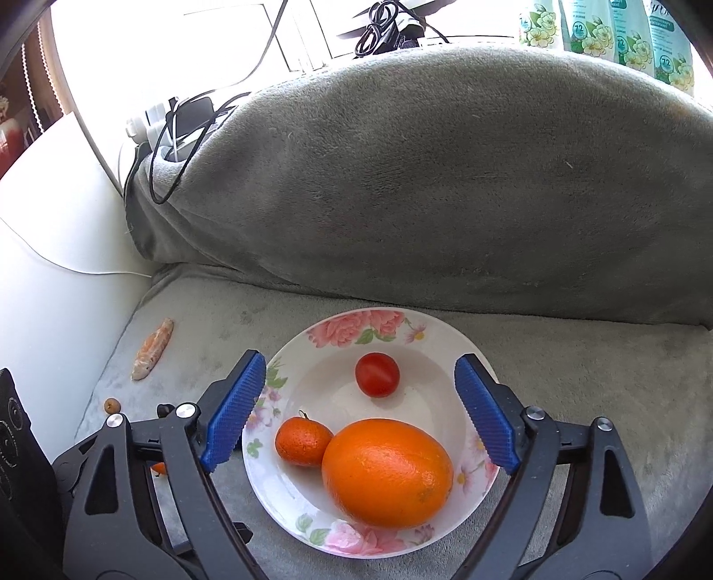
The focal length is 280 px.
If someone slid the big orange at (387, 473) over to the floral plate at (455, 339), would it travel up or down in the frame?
up
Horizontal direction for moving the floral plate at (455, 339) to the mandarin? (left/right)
left
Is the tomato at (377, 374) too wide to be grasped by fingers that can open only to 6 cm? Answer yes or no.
no
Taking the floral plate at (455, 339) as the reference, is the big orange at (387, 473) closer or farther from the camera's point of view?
closer
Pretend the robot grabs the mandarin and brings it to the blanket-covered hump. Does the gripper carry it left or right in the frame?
right
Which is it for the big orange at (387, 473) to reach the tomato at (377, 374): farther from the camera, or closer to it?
farther
